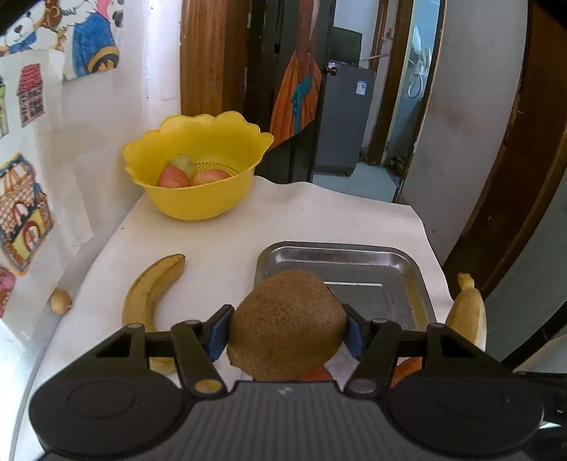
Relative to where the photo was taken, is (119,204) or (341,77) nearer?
(119,204)

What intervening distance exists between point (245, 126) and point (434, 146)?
1.20m

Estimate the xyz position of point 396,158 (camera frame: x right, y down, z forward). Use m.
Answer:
(1.019, -0.800, 2.191)

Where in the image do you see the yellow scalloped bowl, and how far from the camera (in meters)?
(198, 202), 0.317 meters

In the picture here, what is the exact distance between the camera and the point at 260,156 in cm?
33.6

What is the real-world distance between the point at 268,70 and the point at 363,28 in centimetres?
173.3

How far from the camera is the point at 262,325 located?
11.6 centimetres

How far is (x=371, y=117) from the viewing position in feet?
6.79

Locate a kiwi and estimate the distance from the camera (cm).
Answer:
[289, 325], 11.3 cm

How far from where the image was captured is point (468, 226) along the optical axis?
32.53 inches

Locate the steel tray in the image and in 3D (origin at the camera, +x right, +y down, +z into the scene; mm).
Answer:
(408,262), at (159, 23, 317)

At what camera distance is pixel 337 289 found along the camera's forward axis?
0.979ft

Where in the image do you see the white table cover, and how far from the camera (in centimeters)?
(220, 241), 34.5 centimeters

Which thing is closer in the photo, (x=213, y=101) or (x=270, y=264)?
(x=270, y=264)

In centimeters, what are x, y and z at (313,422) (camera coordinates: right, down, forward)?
(0.6, 3.8, 4.6)

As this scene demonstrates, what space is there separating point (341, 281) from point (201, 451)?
283 mm

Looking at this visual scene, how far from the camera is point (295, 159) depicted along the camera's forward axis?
3.729 feet

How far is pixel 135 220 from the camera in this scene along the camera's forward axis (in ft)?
1.16

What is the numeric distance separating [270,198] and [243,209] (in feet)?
0.17

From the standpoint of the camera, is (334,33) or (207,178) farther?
(334,33)

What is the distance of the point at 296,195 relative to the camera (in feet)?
1.46

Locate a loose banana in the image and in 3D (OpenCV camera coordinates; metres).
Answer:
[151,294], at (-0.139, 0.051, 0.241)
